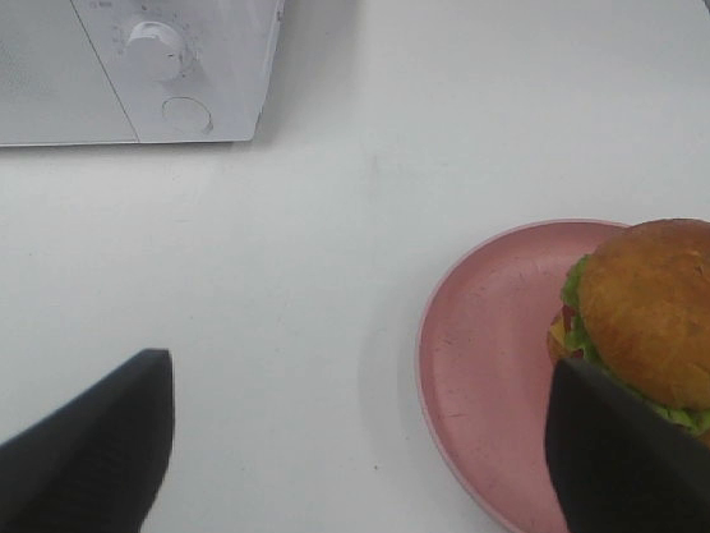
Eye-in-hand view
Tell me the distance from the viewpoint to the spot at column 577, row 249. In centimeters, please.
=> 42.4
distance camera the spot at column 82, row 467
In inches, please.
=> 3.0
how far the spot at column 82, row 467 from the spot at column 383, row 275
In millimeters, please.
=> 365
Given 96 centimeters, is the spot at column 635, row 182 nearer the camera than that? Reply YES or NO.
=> YES
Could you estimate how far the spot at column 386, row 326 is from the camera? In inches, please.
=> 16.4
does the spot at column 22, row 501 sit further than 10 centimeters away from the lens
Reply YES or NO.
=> NO
